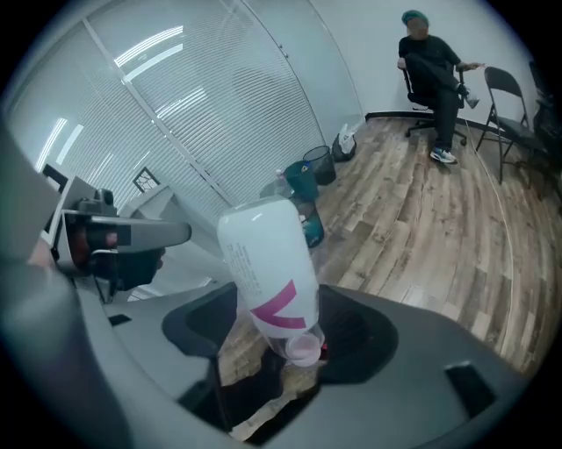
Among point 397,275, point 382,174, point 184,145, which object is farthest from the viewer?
point 382,174

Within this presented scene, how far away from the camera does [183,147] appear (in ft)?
1.974

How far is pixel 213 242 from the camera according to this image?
920 mm

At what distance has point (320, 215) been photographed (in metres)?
0.920

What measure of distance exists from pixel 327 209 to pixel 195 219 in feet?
2.966

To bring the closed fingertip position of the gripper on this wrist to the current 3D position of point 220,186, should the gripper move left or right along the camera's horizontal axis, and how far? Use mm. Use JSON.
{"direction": "left", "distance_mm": 379}

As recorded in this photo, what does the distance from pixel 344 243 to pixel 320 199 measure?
0.435 meters

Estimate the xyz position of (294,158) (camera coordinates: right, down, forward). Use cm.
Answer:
(12.5, -54.9, 106.9)

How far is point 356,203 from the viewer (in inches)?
32.35

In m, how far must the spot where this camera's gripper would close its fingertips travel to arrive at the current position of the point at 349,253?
0.676

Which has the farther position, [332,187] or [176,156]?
[332,187]

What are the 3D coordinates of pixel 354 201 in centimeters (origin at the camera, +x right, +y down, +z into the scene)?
(51.0, -14.6, 84.1)

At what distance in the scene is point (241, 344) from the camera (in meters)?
0.580

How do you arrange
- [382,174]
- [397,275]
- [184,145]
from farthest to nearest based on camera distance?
[382,174] > [184,145] > [397,275]

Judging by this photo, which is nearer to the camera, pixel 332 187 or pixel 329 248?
pixel 329 248

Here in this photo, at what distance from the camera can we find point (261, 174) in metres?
0.950

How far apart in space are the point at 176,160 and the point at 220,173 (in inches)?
11.21

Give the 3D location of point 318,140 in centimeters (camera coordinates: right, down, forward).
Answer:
(37.1, -79.5, 115.0)

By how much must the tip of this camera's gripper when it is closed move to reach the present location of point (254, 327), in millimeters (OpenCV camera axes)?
(-136, 531, 515)

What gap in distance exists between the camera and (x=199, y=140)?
642 millimetres

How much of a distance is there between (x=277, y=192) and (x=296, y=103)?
31.24 inches

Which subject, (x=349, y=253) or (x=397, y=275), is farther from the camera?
(x=349, y=253)

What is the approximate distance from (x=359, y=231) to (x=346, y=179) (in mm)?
518

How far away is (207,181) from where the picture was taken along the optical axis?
0.761m

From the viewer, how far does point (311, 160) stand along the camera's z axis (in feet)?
3.019

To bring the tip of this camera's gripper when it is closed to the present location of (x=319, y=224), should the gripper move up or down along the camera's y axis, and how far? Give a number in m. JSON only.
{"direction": "up", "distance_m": 0.045}

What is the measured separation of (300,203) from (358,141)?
1234 millimetres
